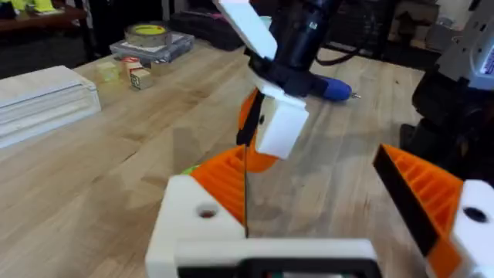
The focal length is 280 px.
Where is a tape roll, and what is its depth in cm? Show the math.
Pixel: (144, 35)
Endpoints: (125, 35), (168, 35)
Size in the image = 168 - 125 = 43 px
Physical size ≈ 10.2 cm
Depth = focal length × physical size / size in the image = 280 × 10.2 / 43 = 66.4 cm
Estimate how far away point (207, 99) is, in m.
0.578
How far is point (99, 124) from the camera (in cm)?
47.4
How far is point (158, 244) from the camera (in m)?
0.110
